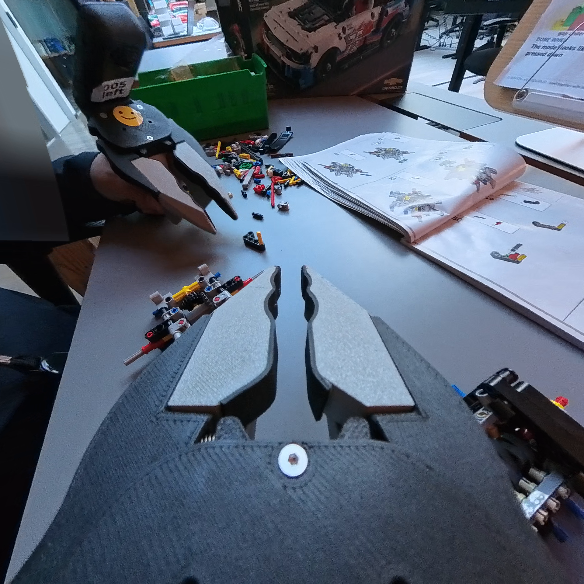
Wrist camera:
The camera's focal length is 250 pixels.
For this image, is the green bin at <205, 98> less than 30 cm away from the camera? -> No
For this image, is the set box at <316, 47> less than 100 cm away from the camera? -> Yes
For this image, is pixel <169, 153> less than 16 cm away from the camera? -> No
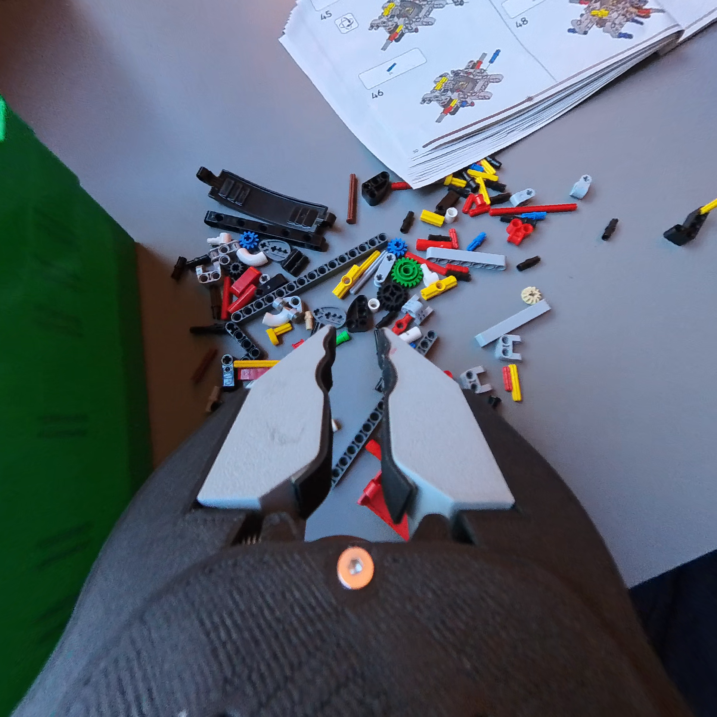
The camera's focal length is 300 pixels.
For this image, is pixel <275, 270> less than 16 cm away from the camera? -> No
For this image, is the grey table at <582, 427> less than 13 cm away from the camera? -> No
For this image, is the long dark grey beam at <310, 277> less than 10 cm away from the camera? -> No
